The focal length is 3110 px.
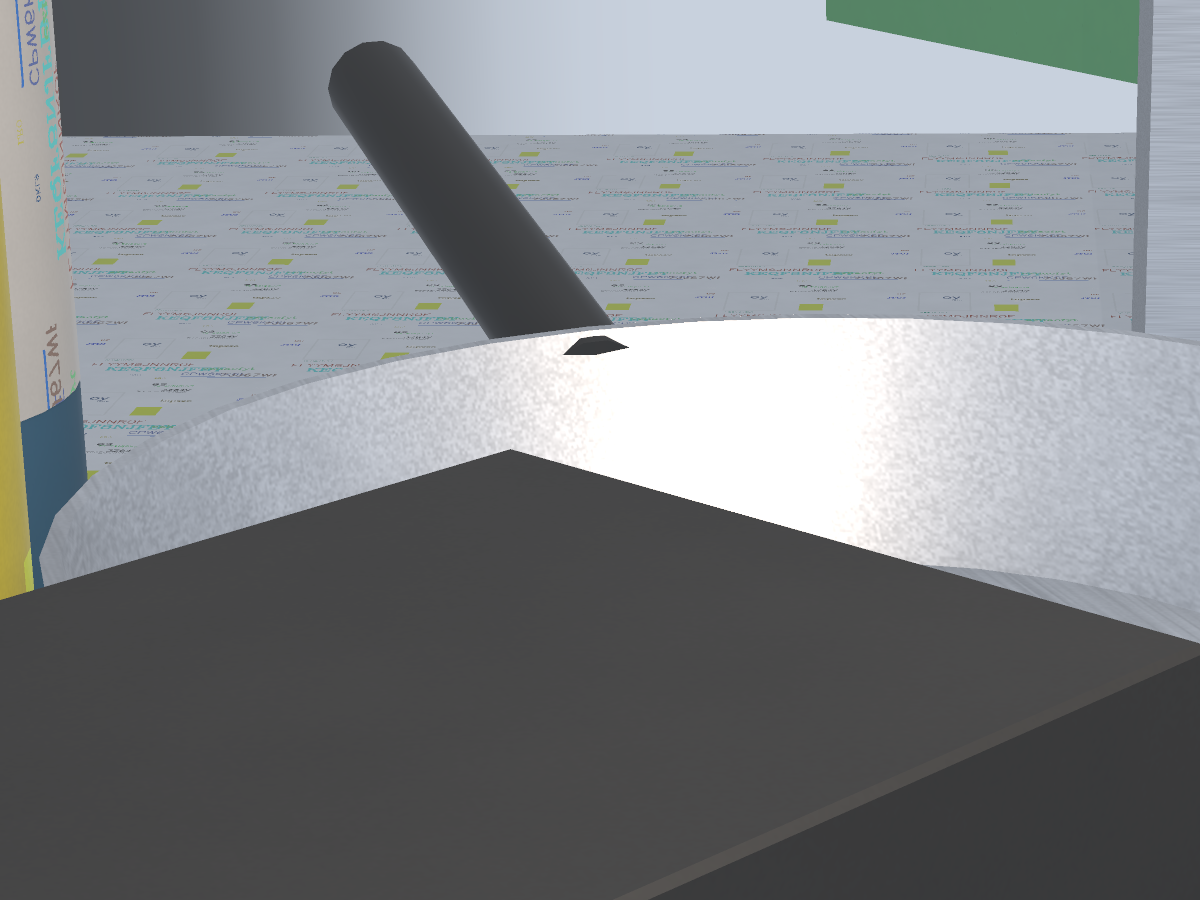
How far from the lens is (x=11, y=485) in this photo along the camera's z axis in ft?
1.45

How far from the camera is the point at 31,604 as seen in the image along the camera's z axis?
31.3 cm

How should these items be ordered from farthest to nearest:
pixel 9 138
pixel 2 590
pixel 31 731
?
pixel 9 138 → pixel 2 590 → pixel 31 731

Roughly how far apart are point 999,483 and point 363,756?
322 millimetres

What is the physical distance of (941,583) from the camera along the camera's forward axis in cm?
31.2

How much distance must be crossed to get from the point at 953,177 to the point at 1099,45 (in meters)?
0.88

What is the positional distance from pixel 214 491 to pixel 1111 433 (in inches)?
6.53

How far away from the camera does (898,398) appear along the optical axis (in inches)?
23.19

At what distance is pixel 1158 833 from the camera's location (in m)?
0.29

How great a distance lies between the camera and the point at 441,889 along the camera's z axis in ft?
0.81

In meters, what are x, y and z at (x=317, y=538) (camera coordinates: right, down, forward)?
(-0.030, 0.009, 0.331)

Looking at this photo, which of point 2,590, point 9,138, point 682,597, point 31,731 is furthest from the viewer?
point 9,138

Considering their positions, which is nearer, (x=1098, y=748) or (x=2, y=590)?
(x=1098, y=748)

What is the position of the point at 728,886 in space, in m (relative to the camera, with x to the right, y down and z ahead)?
(0.010, 0.035, 0.251)

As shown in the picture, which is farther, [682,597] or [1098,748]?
[682,597]

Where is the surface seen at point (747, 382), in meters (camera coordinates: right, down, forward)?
(0.028, -0.013, 0.592)

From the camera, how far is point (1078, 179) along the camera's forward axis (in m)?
4.54

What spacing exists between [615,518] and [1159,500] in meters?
0.25

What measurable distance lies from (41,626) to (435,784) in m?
0.06

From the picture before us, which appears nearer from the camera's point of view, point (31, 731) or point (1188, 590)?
point (31, 731)

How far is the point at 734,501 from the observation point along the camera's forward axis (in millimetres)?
586

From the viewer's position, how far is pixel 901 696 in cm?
28.3

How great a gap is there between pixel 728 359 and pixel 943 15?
5.19 metres
